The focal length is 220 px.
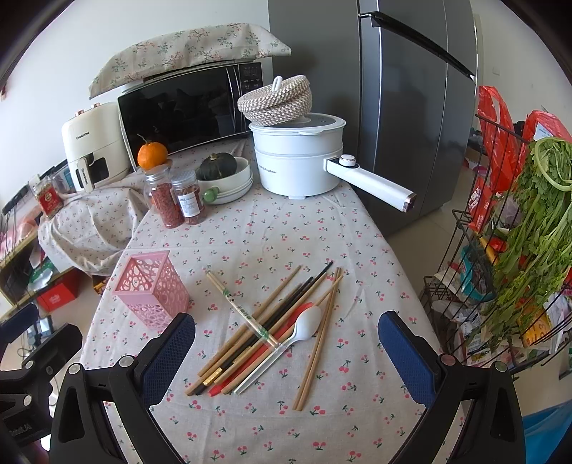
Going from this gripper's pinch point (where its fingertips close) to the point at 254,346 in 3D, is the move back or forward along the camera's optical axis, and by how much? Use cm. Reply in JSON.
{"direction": "forward", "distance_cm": 13.2}

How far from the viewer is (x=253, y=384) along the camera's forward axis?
0.232 metres

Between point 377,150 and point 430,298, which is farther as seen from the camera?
point 377,150

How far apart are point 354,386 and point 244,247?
12.04 inches

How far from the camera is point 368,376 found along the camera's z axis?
0.736 ft

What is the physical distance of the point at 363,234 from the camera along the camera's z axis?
42.3 centimetres

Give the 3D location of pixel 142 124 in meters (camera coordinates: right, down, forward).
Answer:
(-0.412, -0.360, 0.445)

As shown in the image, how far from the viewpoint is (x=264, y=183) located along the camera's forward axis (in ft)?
1.763

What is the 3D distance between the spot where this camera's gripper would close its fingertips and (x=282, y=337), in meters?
0.160

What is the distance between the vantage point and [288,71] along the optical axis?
64.6cm

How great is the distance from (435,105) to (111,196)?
112.8 centimetres

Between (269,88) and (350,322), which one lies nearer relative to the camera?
(350,322)

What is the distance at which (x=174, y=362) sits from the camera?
8.0 centimetres

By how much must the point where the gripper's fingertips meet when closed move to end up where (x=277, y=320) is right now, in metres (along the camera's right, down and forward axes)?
(-0.015, 0.060, 0.166)

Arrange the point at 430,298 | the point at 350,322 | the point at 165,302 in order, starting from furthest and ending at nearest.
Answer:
the point at 430,298
the point at 350,322
the point at 165,302

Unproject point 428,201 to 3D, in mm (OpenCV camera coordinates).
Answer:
(655, -229, 856)

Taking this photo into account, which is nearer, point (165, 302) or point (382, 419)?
point (382, 419)

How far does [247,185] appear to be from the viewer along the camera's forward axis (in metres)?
0.528

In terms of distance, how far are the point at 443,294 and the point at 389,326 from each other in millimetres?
386

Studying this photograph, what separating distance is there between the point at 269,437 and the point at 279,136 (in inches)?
19.67

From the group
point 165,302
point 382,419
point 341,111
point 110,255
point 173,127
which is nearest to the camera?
point 382,419

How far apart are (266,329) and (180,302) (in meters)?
0.136

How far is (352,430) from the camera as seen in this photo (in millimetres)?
175

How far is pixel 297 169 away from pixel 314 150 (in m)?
0.057

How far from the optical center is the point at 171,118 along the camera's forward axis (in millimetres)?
486

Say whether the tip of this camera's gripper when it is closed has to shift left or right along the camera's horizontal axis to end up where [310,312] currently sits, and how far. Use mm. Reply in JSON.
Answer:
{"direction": "right", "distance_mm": 29}

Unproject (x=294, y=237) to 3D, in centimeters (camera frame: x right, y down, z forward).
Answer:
(1.3, -2.6, 42.9)
